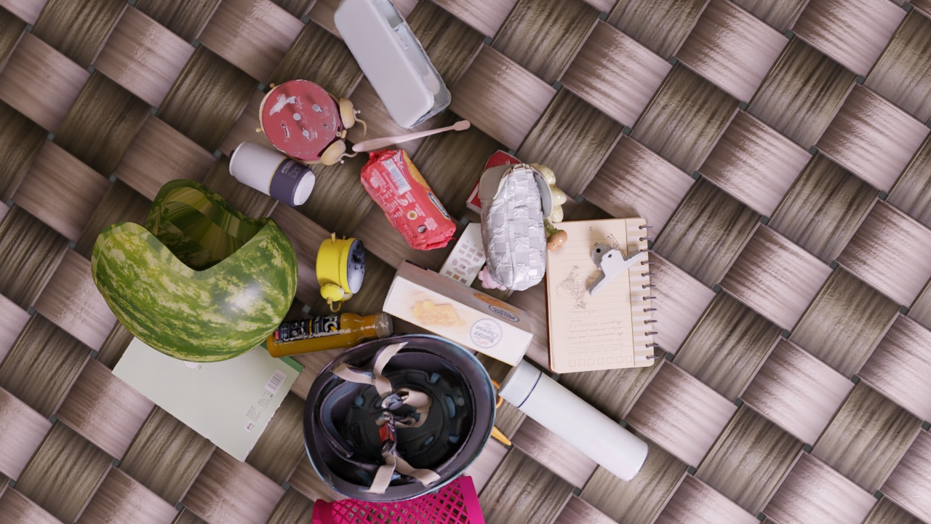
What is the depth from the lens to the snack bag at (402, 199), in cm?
99.2
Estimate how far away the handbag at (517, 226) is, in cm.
92.8
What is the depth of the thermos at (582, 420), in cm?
98.9
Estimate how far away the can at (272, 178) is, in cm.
100.9
